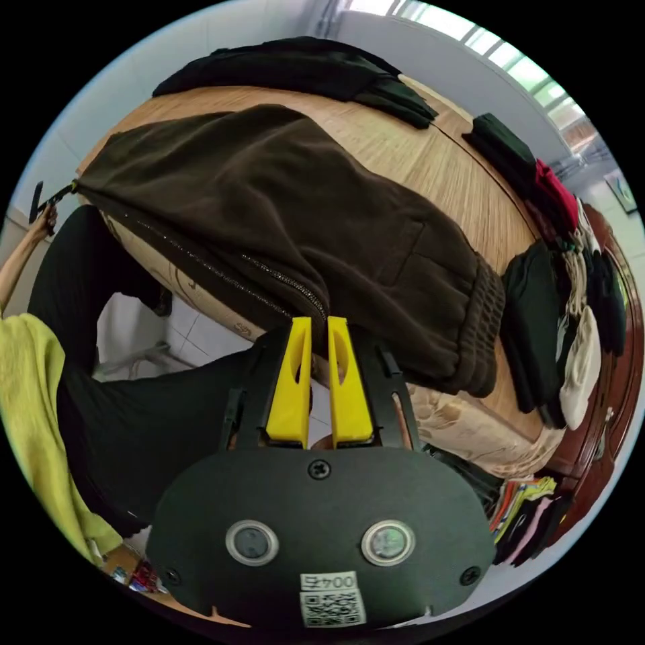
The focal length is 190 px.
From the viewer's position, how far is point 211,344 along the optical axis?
76.5cm

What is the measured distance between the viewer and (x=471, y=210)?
308mm

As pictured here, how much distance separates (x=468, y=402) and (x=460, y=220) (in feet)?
1.211

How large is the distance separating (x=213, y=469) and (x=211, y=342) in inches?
34.17

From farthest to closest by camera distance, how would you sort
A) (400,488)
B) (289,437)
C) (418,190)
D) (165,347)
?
(165,347), (418,190), (289,437), (400,488)

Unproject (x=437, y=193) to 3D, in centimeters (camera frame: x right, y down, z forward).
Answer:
(24.3, -28.7, 29.4)

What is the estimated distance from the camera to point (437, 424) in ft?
0.919

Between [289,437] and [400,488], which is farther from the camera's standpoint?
[289,437]

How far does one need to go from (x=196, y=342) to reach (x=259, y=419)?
2.950ft

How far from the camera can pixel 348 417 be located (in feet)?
0.216

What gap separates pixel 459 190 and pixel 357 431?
55.4 cm

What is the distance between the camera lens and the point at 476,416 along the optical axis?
0.883 ft

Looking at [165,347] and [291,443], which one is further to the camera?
[165,347]

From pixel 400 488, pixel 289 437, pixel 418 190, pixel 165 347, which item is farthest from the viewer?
pixel 165 347

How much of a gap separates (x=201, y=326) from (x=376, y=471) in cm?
92.2

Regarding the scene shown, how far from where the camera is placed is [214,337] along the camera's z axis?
767mm

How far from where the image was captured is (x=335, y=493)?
0.129 feet

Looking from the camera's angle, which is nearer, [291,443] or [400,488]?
[400,488]

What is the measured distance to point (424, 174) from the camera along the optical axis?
294mm

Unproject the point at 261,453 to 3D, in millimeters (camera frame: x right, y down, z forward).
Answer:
(-19, 39, 48)

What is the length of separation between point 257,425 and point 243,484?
0.023 m

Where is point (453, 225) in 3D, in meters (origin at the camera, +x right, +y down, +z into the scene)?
(0.201, -0.158, 0.222)

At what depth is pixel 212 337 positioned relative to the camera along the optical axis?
2.514ft
